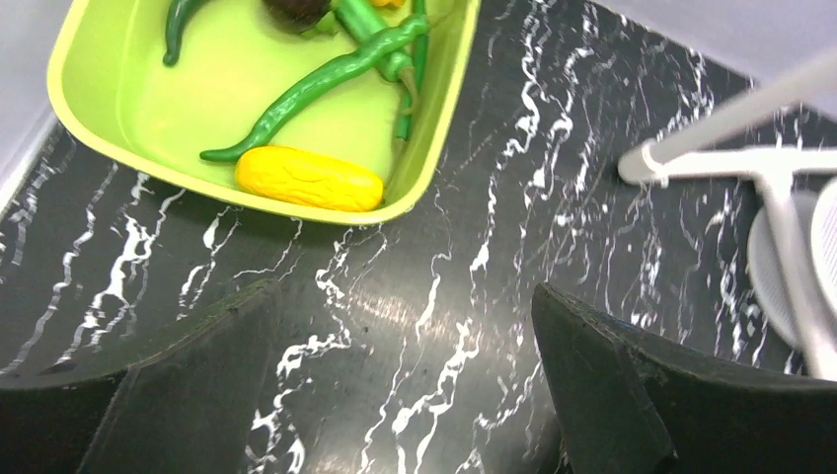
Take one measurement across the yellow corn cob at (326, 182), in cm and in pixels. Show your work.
Real span ~ 12.0 cm
Opposite edges: (236, 163), (382, 195)
Span in pixels = sqrt((382 - 236)**2 + (195 - 163)**2) = 149 px
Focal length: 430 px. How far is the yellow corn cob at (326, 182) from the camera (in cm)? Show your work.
Distance from the camera = focal length * real span / span in pixels = 430 * 12.0 / 149 = 34.6 cm
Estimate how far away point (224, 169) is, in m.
0.367
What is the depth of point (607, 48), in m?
0.504
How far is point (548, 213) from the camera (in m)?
0.436
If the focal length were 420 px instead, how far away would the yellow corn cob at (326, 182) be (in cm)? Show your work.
Distance from the camera = focal length * real span / span in pixels = 420 * 12.0 / 149 = 33.8 cm
